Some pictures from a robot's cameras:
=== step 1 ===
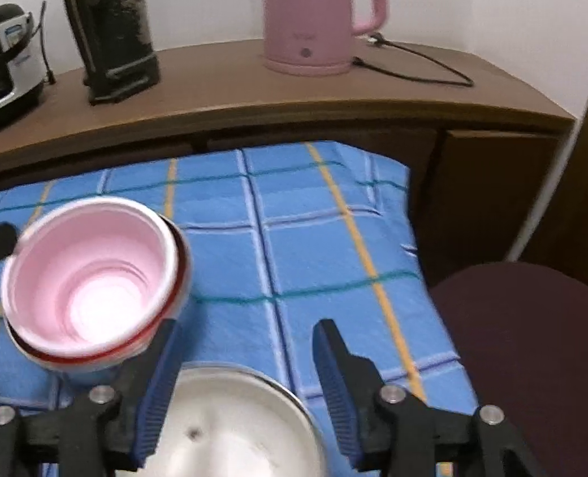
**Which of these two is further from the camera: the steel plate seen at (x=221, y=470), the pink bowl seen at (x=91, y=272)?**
pink bowl

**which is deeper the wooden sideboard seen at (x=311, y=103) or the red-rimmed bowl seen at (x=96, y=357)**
wooden sideboard

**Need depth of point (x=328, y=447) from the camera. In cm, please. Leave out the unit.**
16.9

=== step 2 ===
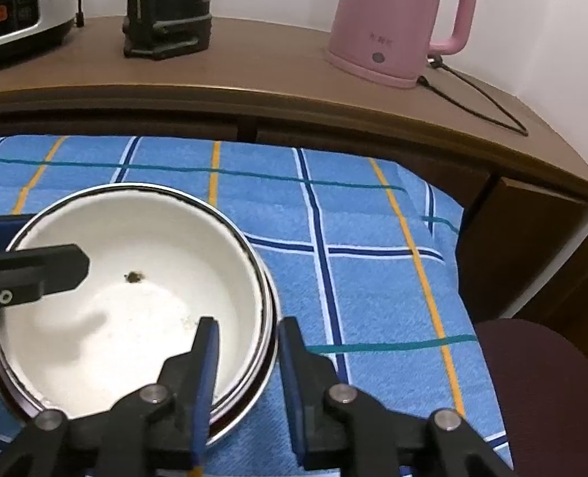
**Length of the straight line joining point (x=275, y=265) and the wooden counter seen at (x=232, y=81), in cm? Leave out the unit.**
20.7

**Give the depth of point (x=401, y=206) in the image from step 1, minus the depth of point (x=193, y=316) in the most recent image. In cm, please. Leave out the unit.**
23.5

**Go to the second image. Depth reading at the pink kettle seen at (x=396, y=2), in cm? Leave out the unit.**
34.7

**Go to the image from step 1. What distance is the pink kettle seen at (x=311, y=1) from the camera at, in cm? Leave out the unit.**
39.7

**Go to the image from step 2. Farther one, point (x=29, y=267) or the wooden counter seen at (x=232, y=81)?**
wooden counter seen at (x=232, y=81)

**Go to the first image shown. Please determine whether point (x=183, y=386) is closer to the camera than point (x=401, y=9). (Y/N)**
Y

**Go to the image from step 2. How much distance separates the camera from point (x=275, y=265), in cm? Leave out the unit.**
22.8

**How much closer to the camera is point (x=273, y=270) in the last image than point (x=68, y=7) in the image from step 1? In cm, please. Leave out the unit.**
6.0

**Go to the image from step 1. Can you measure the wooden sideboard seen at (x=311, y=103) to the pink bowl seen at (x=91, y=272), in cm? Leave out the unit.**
30.9

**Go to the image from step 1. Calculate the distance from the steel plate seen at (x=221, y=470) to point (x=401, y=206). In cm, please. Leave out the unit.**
32.2

